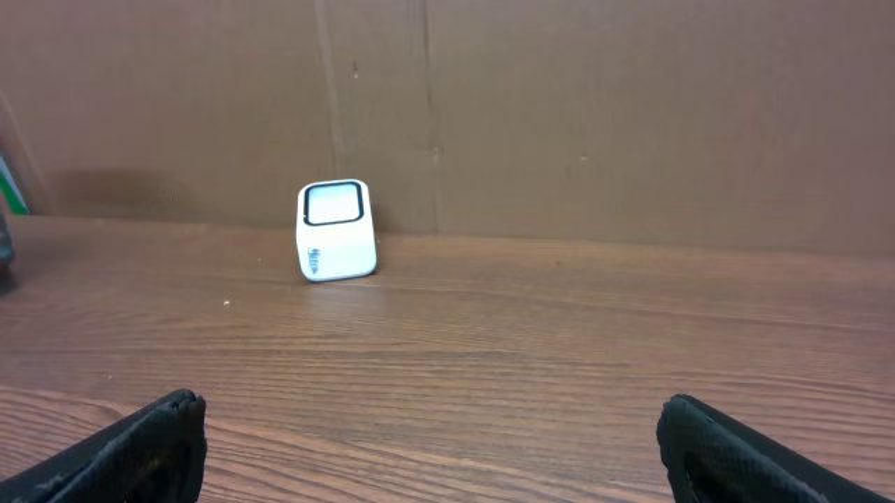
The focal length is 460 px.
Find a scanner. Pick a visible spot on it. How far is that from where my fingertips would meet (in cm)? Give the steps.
Where the fingertips would meet: pixel (442, 416), depth ~ 9.5 cm
Scanner: pixel (337, 231), depth ~ 52.7 cm
Forward = object depth - fingertip depth = 52.7 - 9.5 = 43.2 cm
Right of the fingertips ~ -12.3 cm
Down from the fingertips ~ -5.6 cm
Straight-line distance = sqrt(forward**2 + right**2 + down**2) = sqrt(43.2**2 + (-12.3)**2 + (-5.6)**2) = 45.3 cm
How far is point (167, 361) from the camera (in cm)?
41.8
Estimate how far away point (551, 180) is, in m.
0.591
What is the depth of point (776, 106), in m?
0.493
